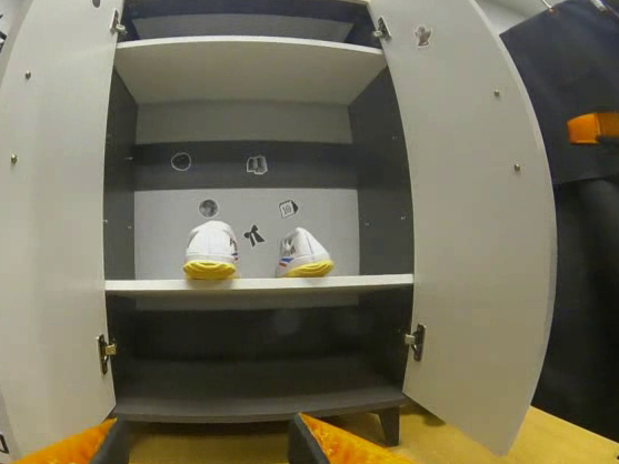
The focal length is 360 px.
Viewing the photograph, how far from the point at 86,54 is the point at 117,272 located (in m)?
0.413

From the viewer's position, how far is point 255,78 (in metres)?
0.662

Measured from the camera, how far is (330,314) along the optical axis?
769 mm

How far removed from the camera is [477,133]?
0.382m

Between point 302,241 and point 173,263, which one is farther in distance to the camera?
point 173,263

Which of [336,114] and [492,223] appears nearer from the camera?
[492,223]

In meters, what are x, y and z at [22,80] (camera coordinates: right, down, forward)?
(-0.228, -0.162, 0.204)

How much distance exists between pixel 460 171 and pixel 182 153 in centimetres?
57.1

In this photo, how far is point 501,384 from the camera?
324 millimetres

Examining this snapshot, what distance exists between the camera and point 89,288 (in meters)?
0.384

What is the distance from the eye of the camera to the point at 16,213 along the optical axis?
221mm

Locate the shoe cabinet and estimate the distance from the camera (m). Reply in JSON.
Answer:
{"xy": [246, 70], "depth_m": 0.628}

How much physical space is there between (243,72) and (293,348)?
670 millimetres

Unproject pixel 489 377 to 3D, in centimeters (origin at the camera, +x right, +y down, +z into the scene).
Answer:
(22.2, 17.8, 34.4)

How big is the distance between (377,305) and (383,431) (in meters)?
0.268

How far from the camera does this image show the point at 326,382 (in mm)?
567

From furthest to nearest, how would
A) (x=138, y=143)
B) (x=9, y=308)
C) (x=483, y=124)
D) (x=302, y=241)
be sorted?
(x=138, y=143)
(x=302, y=241)
(x=483, y=124)
(x=9, y=308)

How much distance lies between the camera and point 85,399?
0.323 meters
